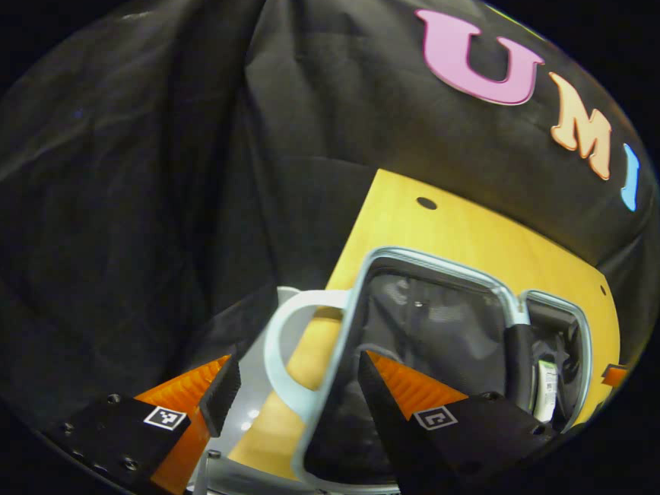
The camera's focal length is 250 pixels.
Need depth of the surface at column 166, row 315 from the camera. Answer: 46.3 cm
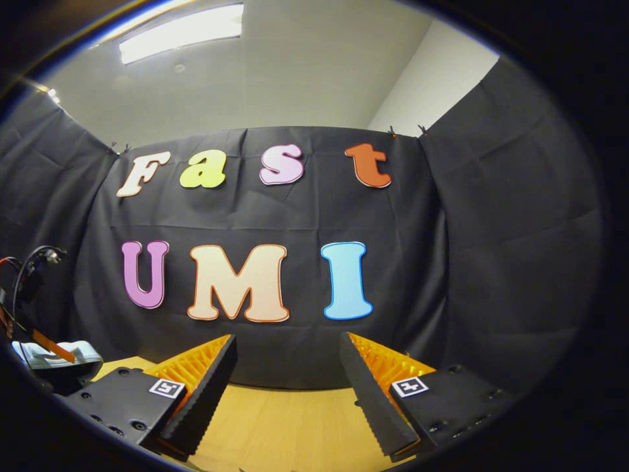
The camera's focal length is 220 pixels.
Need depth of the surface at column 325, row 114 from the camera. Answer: 195.2 cm
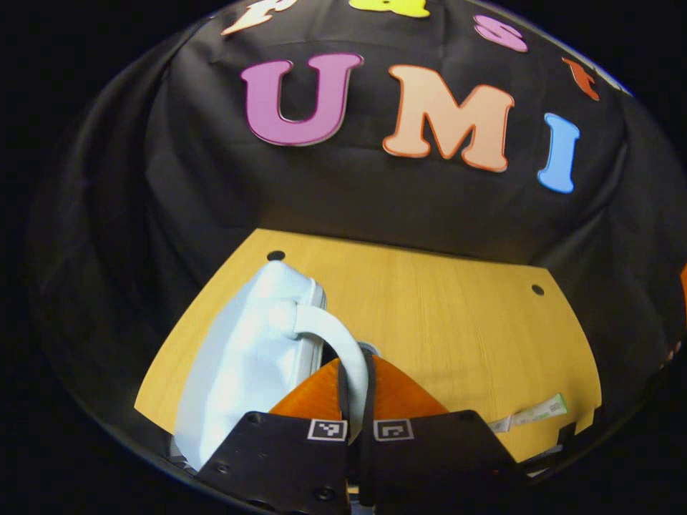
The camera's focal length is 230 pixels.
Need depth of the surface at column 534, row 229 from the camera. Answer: 56.9 cm
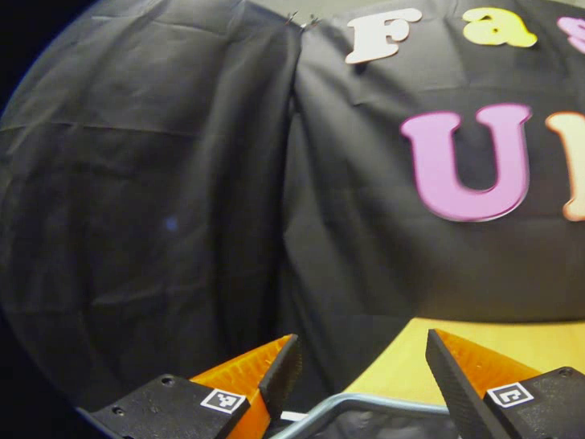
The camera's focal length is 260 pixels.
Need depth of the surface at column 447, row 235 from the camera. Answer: 52.8 cm
